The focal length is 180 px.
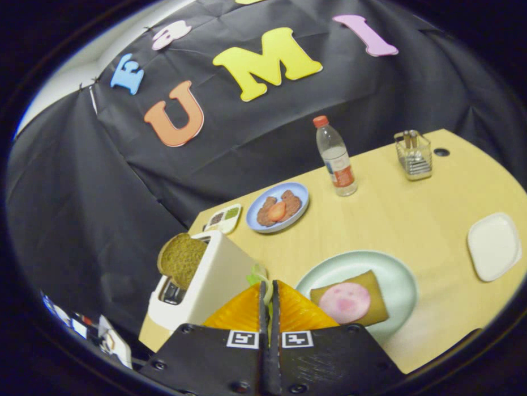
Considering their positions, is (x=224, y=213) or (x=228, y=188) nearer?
(x=224, y=213)

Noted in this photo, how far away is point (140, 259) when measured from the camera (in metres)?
0.75

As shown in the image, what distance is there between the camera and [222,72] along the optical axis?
57.4cm

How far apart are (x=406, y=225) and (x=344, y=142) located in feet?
1.68

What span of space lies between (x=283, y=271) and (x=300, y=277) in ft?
0.15

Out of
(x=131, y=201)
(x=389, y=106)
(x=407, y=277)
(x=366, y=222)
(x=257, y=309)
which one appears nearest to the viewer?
(x=257, y=309)

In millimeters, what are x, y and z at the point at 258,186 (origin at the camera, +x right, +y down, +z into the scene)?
(-27, -63, 862)

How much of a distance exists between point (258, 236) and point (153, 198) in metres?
0.74

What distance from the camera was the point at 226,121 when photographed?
706 millimetres

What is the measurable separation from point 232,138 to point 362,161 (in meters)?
0.54

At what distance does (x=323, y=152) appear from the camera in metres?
0.40

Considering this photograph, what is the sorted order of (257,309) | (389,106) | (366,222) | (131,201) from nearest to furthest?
(257,309)
(366,222)
(389,106)
(131,201)

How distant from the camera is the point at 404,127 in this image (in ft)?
1.81

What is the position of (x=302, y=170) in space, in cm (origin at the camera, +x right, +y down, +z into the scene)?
(17.1, -13.9, 78.3)

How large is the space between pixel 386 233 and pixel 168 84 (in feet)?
3.45

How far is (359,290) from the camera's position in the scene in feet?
0.69

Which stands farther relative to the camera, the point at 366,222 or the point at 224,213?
the point at 224,213

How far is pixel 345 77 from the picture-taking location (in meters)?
0.50

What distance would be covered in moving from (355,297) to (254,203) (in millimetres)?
468

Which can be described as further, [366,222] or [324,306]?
[366,222]

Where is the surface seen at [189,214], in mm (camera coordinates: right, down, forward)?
(-428, 109, 996)

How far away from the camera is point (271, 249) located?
1.406ft

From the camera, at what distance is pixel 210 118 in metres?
0.71
